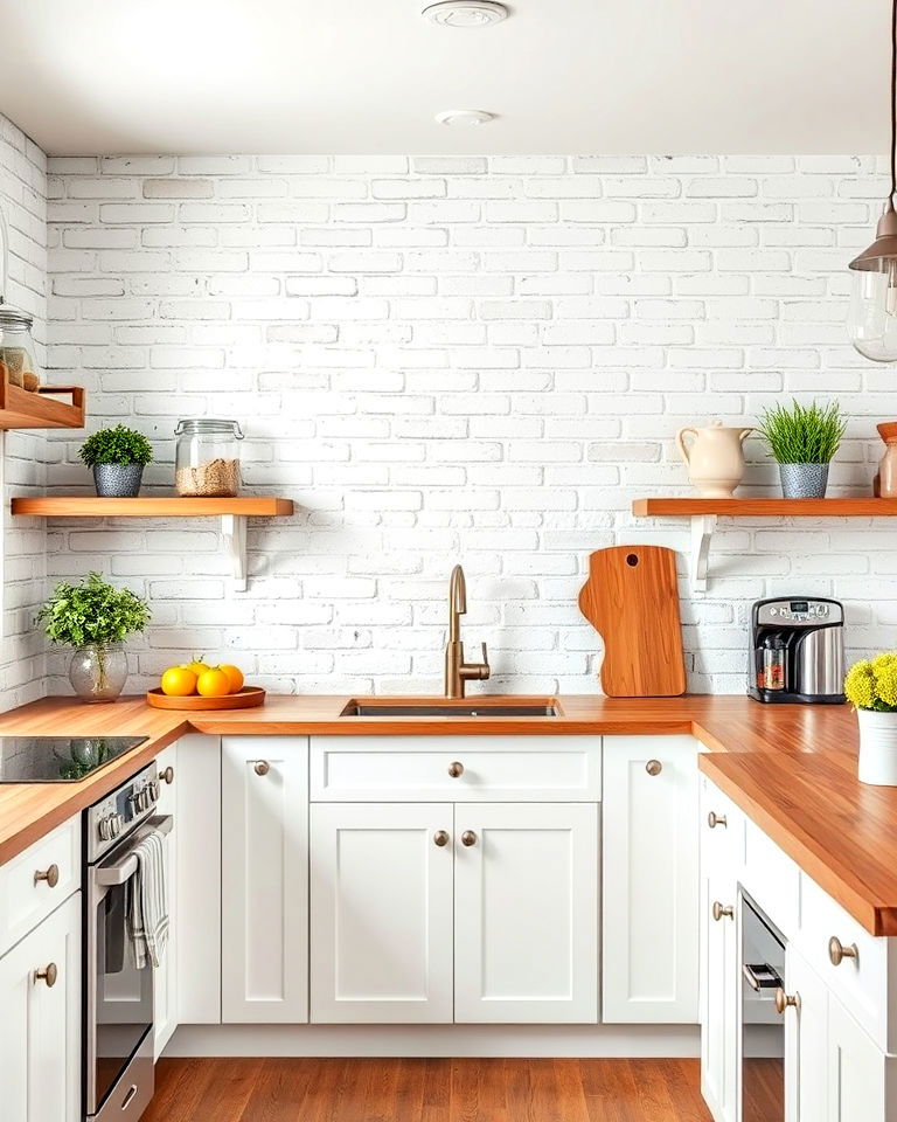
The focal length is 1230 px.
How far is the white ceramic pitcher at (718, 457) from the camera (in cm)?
351.4
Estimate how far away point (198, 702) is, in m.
3.381
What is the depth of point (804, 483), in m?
3.504
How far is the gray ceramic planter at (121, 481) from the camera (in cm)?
352.7
